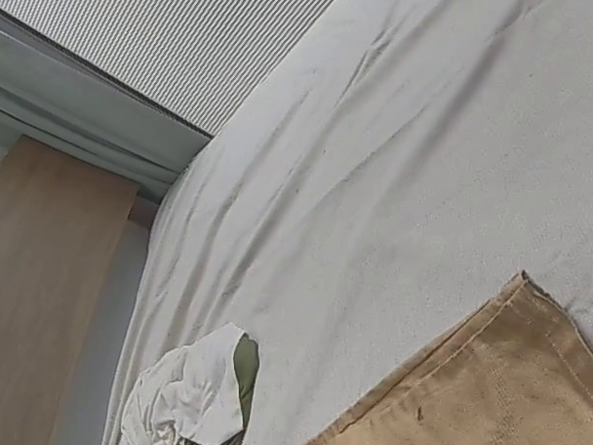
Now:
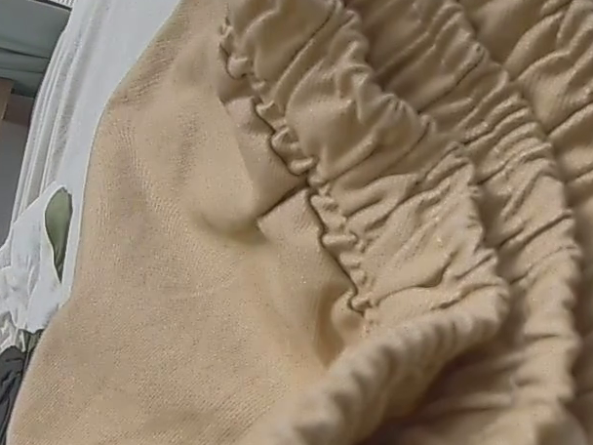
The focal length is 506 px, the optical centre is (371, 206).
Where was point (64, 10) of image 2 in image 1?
[202, 135]
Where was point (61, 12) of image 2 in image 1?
[198, 136]
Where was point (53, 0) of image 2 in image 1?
[189, 121]
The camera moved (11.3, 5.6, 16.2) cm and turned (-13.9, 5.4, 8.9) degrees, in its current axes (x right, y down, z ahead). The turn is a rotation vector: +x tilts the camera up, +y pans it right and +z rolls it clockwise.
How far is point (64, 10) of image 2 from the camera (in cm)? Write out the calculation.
In image 1: (202, 135)
Lens distortion: too large to triangulate
Depth ≈ 111.7 cm
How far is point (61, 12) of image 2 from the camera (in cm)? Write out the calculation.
In image 1: (198, 136)
Lens distortion: too large to triangulate
Depth ≈ 111.4 cm
